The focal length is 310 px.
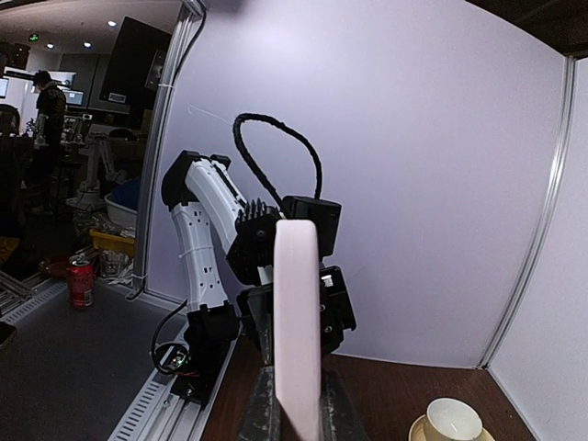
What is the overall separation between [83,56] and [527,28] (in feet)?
19.006

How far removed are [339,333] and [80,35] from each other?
5.447 metres

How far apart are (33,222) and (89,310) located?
3011mm

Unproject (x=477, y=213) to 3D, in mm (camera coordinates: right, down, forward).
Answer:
(445, -11, 688)

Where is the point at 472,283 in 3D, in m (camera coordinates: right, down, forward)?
(0.461, 0.172, 0.724)

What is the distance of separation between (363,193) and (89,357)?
0.667 metres

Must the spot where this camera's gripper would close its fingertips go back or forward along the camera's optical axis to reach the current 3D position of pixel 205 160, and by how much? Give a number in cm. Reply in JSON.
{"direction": "forward", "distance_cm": 40.8}

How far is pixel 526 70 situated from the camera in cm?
60.9

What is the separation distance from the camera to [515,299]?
28.01 inches

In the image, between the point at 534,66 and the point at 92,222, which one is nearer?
the point at 534,66

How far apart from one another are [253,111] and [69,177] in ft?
11.995

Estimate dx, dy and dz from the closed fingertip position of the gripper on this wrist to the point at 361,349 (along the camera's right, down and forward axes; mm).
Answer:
(164, 290, 665)

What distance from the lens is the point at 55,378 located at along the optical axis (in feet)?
1.228

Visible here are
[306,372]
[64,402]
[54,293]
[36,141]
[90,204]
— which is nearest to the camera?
[306,372]

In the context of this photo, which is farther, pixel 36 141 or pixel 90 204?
pixel 36 141

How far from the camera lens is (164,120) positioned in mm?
649

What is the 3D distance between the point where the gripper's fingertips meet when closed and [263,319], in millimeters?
144

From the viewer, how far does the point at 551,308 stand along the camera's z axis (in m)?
0.577

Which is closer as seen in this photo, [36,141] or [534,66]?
[534,66]

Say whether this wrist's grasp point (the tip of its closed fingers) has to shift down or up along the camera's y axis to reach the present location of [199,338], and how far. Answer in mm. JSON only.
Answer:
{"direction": "down", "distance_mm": 147}

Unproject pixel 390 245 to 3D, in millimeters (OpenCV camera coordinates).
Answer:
(214, 65, 707)

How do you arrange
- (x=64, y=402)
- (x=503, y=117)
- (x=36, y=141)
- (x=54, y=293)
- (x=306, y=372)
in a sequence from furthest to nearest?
(x=36, y=141), (x=503, y=117), (x=54, y=293), (x=64, y=402), (x=306, y=372)

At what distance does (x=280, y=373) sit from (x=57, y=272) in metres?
0.863

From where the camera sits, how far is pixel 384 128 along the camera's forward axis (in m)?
0.653

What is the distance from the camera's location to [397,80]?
0.630m

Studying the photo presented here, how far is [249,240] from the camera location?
246mm

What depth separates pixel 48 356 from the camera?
408mm
